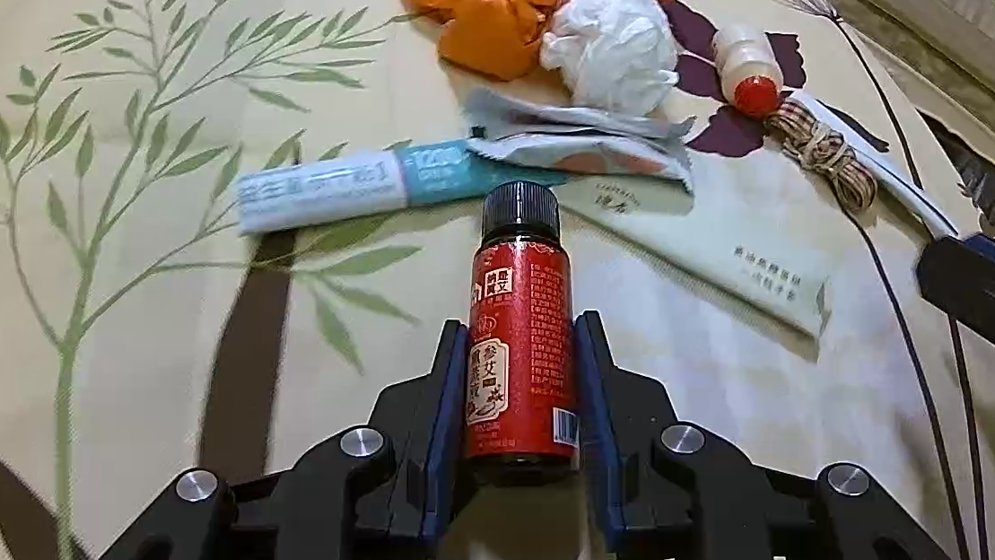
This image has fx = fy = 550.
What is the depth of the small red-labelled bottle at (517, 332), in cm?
11.2
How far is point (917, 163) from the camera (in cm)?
21.0
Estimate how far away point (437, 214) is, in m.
0.152
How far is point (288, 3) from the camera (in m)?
0.207
